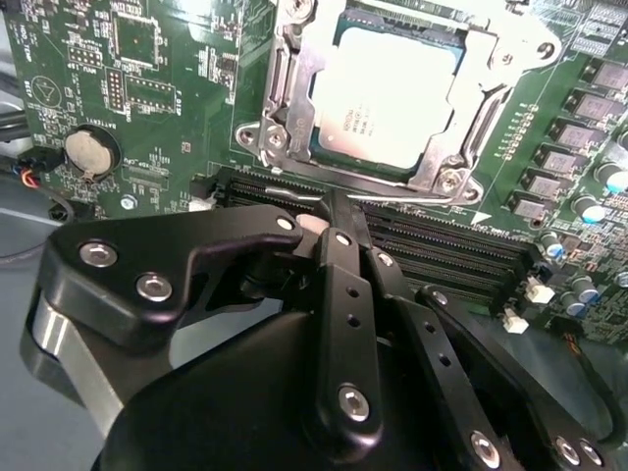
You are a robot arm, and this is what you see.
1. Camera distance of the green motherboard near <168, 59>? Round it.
15 cm
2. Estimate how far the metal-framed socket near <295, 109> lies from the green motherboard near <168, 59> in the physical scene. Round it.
5 cm
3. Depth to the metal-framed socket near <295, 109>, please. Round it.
14 cm
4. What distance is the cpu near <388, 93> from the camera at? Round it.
14 cm
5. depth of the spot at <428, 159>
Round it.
15 cm
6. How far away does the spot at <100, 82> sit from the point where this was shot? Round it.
16 cm
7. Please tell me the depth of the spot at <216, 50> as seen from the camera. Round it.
14 cm
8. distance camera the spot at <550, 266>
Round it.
16 cm
